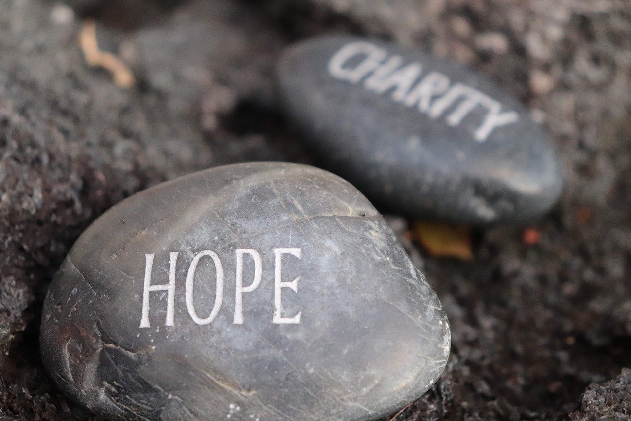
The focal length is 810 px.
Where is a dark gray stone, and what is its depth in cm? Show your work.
Position in the image: (274, 333)
Edges: (44, 305), (438, 305)
Span in pixels = 438 − 44 = 394 px
Actual span ≈ 6.8 cm
Distance = focal length × actual span / span in pixels = 810 × 6.8 / 394 = 14.0 cm
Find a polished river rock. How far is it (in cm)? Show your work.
Position in the image: (418, 132)
Edges: (279, 66), (557, 195)
Span in pixels = √((557 − 279)² + (195 − 66)²) = 306 px
Actual span ≈ 6.8 cm
Distance = focal length × actual span / span in pixels = 810 × 6.8 / 306 = 18.0 cm
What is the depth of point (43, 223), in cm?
15.9
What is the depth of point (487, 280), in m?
0.189
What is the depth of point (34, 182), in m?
0.161
